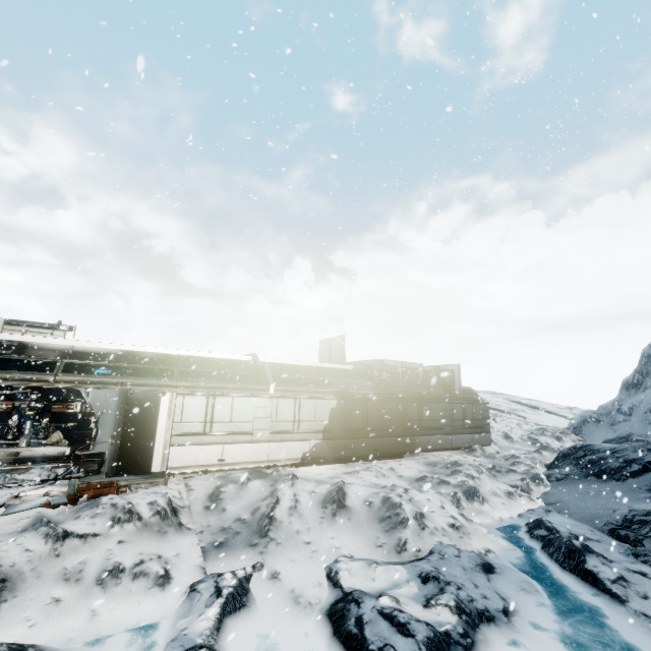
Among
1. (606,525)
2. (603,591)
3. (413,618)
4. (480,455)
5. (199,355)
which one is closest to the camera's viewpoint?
(413,618)

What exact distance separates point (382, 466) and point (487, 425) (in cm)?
910

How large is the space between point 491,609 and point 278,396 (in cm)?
930

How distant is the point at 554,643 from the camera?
5.79 metres

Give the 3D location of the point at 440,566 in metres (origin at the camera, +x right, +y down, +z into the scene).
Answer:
(2.70, 5.62, 7.61)

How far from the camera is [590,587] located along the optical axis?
7.27 metres

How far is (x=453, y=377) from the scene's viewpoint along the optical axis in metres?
20.2

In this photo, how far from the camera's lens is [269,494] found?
972 centimetres

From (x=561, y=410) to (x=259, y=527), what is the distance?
5335 centimetres

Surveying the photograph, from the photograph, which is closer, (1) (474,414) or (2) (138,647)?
(2) (138,647)

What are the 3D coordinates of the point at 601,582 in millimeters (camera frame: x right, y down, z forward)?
(6154, 5724, 7254)

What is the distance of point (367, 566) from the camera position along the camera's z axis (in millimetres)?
7500

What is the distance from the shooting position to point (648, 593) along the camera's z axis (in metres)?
7.05

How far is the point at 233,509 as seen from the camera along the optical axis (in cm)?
923

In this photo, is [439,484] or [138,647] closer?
[138,647]

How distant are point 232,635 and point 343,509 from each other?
14.8 feet

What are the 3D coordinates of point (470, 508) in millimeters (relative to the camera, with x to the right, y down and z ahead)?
(5006, 6306, 11242)

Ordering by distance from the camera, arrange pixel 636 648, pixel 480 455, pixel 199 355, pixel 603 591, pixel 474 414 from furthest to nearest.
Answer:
pixel 474 414
pixel 480 455
pixel 199 355
pixel 603 591
pixel 636 648

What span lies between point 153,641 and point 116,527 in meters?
2.75

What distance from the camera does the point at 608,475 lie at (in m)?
14.1

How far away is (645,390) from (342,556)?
3330cm

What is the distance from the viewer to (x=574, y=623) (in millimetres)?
6527

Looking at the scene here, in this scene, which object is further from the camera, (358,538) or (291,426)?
(291,426)
